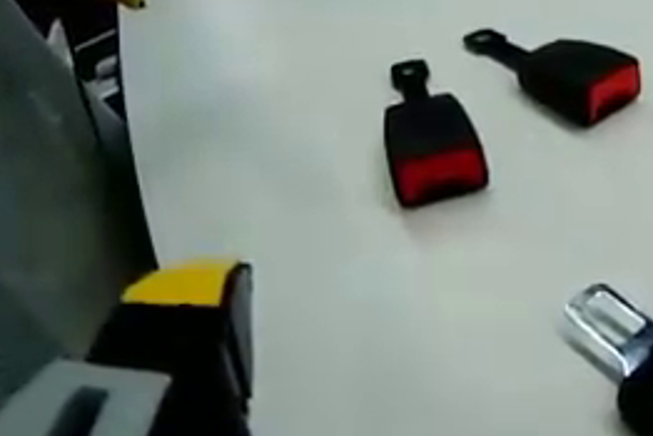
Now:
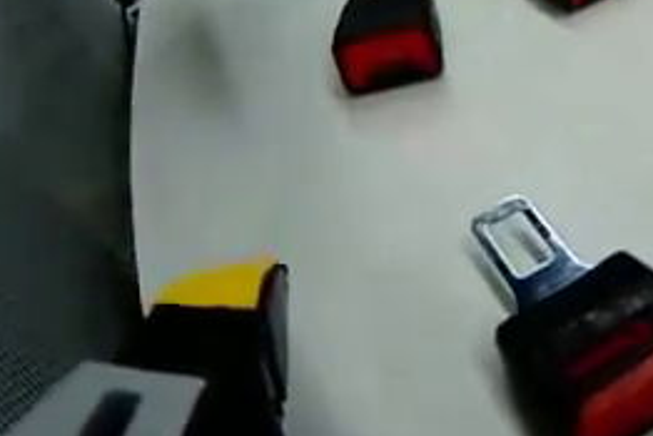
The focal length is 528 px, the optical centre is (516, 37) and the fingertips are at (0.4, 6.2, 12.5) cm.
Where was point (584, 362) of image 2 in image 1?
out of view
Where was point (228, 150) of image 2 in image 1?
[291, 259]
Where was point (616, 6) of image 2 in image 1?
[626, 119]
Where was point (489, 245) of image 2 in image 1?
[584, 323]
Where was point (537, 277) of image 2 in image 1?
[633, 342]
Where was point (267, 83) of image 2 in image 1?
[312, 196]
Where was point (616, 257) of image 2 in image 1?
out of view
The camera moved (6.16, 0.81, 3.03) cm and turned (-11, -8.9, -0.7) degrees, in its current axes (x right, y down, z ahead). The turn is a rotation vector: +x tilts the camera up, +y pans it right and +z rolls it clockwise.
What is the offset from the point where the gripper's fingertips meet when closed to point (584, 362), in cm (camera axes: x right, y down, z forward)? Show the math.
Same point in image 1: out of view, so can't triangulate
Estimated depth ≈ 10.8 cm
Right of the camera ≈ 1.6 cm
Down from the camera ≈ 7.8 cm
Offset = (right, down, depth) - fingertips = (1.6, 7.8, 10.8) - (0.4, 6.2, 12.5) = (1.2, 1.6, -1.7) cm
Would the fingertips close on that exact spot? maybe
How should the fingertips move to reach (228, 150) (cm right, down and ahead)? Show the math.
Same point in image 1: (291, 259)
Lens distortion: large, but it has little effect on this depth
Corrected for the turn = (291, 259) rotated by (11, 8.9, 0.7) degrees = (391, 137)
Parallax in x = 391 - 228 = 163 px
Pixels from centre = 391 - 516 = -125 px
Depth = (focal length · move right - pixels from centre · move ahead) / parallax = (528 · 6.16 - (-125) · 3.03) / 163 = (3252.48 - (-378.75)) / 163 = 3631.23 / 163 = 22.3 cm
Right of the camera ≈ -13.9 cm
Down from the camera ≈ 5.5 cm
Offset = (right, down, depth) - fingertips = (-13.9, 5.5, 22.3) - (0.4, 6.2, 12.5) = (-14.3, -0.7, 9.8) cm
Would the fingertips close on that exact spot? no
